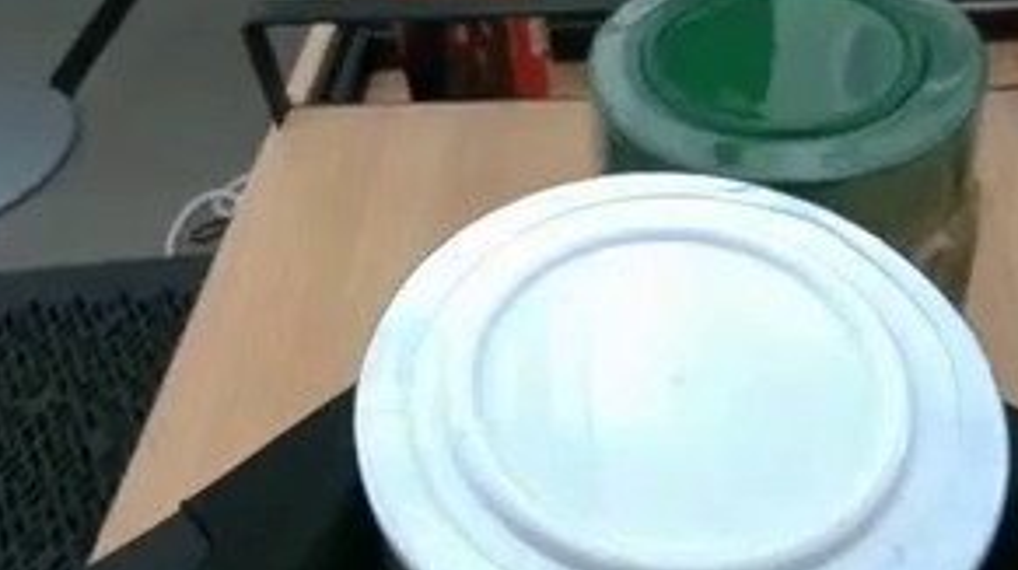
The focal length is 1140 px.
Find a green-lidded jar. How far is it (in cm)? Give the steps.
Location: (792, 68)
Opposite edges: (610, 18), (971, 153)
Size in the image = sqrt((971 - 610)^2 + (153 - 18)^2) = 385 px
Actual size: about 4.4 cm
Distance = focal length * actual size / size in the image = 1140 * 4.4 / 385 = 13.0 cm
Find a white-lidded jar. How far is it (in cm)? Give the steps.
Location: (680, 410)
Opposite edges: (365, 480), (1005, 480)
Size in the image = 1005 - 365 = 640 px
Actual size: about 4.3 cm
Distance = focal length * actual size / size in the image = 1140 * 4.3 / 640 = 7.7 cm
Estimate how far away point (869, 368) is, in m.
0.082
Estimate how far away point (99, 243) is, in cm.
169.5
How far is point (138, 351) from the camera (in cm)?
71.3
